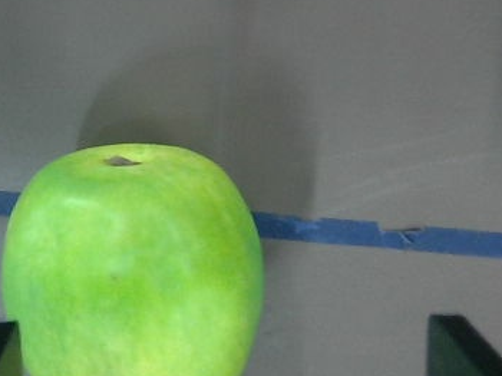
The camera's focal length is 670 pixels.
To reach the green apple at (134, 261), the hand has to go left.
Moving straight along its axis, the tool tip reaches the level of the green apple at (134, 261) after 0.7 inches.
